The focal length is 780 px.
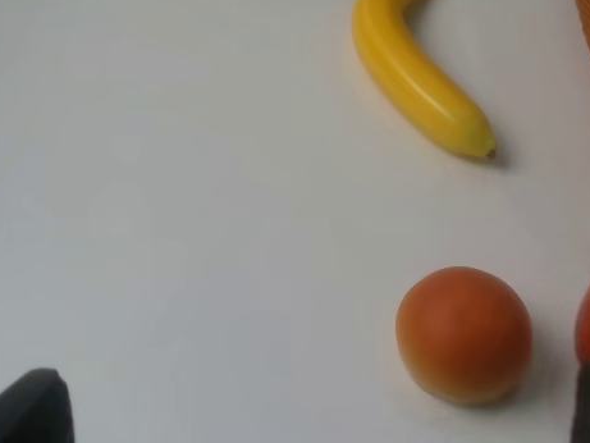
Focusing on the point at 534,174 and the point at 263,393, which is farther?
the point at 534,174

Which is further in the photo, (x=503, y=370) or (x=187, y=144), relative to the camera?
(x=187, y=144)

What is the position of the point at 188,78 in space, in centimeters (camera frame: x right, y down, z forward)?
(-7.2, -9.7, 52.6)

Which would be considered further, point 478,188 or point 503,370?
point 478,188

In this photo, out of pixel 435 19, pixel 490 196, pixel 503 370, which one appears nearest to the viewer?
pixel 503 370

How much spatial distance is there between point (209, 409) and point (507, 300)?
0.156 m

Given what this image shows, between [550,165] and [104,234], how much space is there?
0.271 meters

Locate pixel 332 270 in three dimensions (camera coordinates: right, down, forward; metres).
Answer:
(0.021, 0.027, 0.435)

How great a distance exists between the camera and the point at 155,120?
0.503 m

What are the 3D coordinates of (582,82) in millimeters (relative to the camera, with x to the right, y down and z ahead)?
(192, -93, 520)

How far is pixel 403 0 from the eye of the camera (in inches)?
21.36

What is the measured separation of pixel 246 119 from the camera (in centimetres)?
50.3

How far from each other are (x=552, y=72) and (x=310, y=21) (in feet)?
0.564

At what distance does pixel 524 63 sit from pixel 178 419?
329mm

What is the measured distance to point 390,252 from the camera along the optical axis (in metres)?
0.442

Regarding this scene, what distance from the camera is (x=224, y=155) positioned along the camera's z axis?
0.485 meters

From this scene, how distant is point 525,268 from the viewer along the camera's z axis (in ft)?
1.430

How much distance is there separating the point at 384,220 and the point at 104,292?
0.164m

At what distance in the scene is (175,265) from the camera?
43.8 centimetres

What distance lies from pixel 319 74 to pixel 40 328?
9.63 inches

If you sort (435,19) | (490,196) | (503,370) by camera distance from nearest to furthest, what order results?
(503,370) < (490,196) < (435,19)

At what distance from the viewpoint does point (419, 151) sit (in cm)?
48.6

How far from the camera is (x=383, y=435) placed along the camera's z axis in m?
0.380
